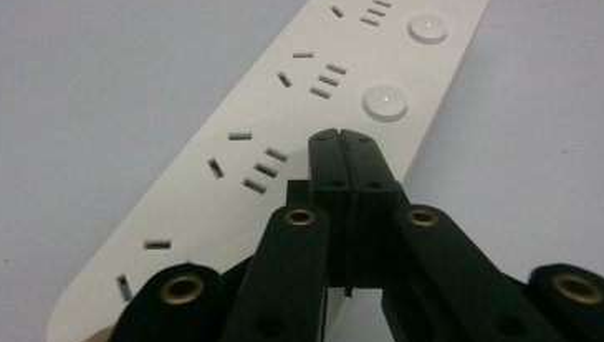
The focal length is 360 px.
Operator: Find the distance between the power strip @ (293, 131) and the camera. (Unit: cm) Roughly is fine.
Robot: I'd estimate 12 cm.
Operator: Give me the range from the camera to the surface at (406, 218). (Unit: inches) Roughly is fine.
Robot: 3 in from the camera.
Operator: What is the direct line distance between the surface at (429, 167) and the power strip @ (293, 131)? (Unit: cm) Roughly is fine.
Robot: I get 6 cm.
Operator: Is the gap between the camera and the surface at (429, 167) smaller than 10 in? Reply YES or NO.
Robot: YES.
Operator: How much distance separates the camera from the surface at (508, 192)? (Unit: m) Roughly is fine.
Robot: About 0.14 m from the camera.
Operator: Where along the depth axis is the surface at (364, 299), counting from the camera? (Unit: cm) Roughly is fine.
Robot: Roughly 12 cm from the viewpoint.
